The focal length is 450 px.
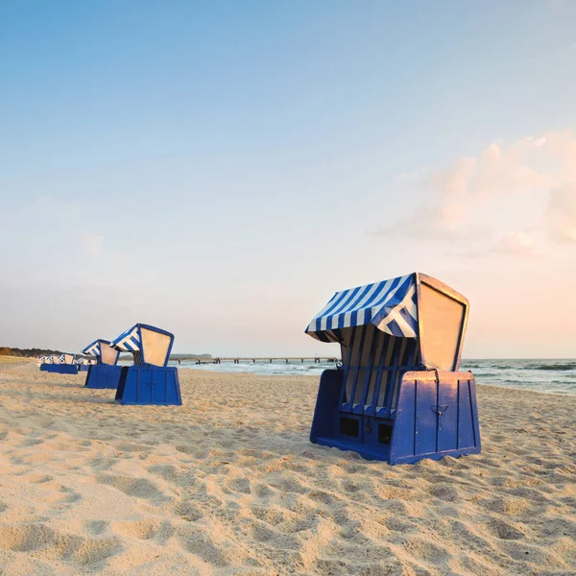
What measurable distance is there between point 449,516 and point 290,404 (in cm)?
860

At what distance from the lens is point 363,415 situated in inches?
230

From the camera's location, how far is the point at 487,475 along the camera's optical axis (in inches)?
185

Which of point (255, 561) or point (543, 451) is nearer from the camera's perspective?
point (255, 561)

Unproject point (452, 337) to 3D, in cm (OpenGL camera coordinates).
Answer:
(201, -60, -555)

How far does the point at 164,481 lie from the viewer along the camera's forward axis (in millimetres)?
4129

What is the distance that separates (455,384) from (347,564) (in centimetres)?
338

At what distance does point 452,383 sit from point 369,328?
1.24m

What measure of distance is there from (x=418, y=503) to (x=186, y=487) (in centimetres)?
199

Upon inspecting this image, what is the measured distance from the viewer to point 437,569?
262 centimetres

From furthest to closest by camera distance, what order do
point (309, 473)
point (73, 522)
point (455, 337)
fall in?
point (455, 337) → point (309, 473) → point (73, 522)

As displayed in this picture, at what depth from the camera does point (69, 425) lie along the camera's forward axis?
691 cm

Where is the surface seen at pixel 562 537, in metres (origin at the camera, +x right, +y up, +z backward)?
(1.88, -1.71, -3.12)

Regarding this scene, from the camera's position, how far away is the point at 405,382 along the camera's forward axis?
16.5 feet

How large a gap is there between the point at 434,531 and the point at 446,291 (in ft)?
9.55

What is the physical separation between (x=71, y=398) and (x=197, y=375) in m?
21.7

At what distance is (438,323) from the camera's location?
5.38m

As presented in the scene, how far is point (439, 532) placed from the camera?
3.16m

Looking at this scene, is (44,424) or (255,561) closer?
(255,561)

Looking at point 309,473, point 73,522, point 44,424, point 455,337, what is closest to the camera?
point 73,522

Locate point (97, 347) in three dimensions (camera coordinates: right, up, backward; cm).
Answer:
(-925, -287, -2208)

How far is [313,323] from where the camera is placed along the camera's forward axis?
19.6 feet

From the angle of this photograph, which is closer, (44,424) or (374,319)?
(374,319)
